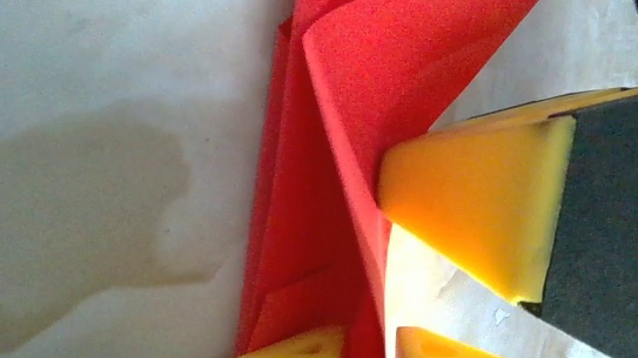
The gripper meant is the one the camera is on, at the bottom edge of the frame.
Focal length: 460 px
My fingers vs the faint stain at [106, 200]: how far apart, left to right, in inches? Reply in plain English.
To be in line with the faint stain at [106, 200], the fingertips should slide 1.4 inches to the left.
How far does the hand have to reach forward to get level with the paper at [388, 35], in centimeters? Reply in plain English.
To be level with the paper at [388, 35], the gripper must still advance 2.3 centimeters.
